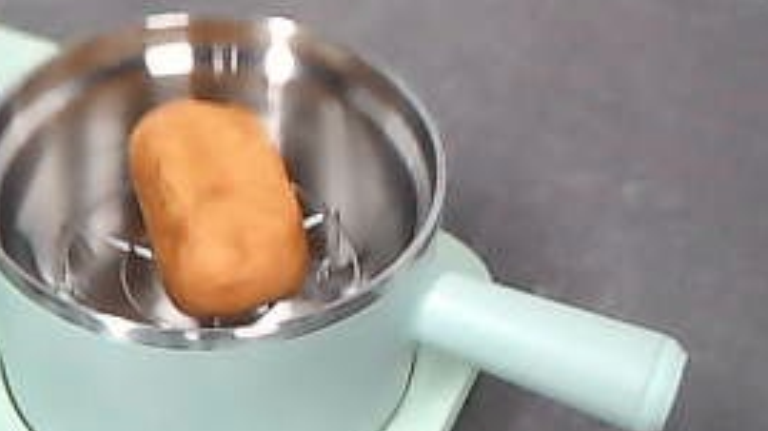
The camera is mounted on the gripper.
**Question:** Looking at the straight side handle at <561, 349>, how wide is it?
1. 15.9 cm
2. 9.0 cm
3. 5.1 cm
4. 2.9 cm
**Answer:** 4

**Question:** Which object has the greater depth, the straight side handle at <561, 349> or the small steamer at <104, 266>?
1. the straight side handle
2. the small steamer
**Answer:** 2

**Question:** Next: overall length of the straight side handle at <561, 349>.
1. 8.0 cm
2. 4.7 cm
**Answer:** 1

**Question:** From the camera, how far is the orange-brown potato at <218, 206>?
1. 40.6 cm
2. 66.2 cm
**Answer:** 1

